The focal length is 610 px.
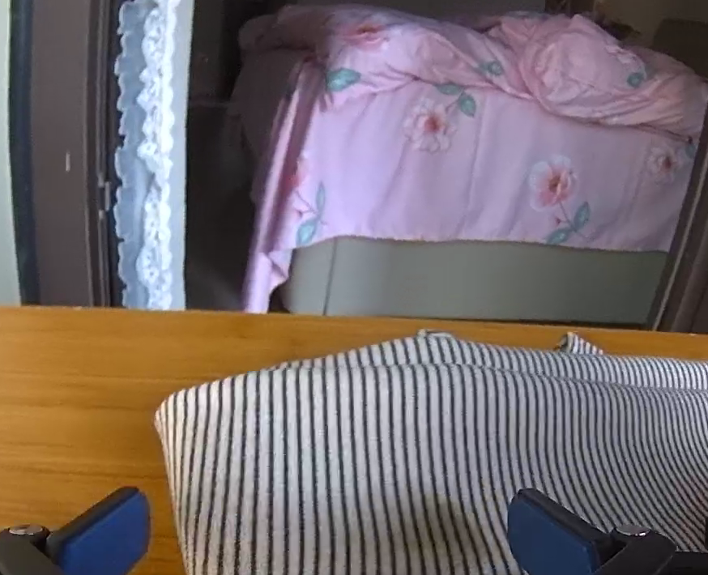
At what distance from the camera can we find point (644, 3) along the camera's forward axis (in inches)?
109.61

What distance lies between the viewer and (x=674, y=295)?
74.4cm

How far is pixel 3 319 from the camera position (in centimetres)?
27.6

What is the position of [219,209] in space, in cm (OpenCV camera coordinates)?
(-41.0, -24.5, 183.7)

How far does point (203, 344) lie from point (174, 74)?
1.679 feet

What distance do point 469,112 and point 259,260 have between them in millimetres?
487

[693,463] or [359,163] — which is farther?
[359,163]

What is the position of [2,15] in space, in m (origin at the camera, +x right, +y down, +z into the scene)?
(-0.254, -0.210, 0.364)

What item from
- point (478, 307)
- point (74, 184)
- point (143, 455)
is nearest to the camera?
point (143, 455)

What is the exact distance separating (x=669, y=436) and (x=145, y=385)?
21.7cm

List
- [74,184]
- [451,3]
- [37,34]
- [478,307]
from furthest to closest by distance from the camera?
[451,3]
[478,307]
[74,184]
[37,34]

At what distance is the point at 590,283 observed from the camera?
4.463ft

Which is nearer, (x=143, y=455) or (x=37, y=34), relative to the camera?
(x=143, y=455)

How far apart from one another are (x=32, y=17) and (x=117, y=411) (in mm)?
347

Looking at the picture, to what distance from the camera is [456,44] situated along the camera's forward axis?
1.084 m

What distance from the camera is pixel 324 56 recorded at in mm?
1036

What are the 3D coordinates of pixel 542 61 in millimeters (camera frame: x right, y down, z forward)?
(361, -438, 1075)

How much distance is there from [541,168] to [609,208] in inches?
8.23

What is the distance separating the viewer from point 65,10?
1.312 feet

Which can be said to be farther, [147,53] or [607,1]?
[607,1]

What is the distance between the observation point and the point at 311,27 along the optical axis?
3.749 ft

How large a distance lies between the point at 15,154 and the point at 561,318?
4.082 feet

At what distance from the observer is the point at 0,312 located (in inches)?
11.09
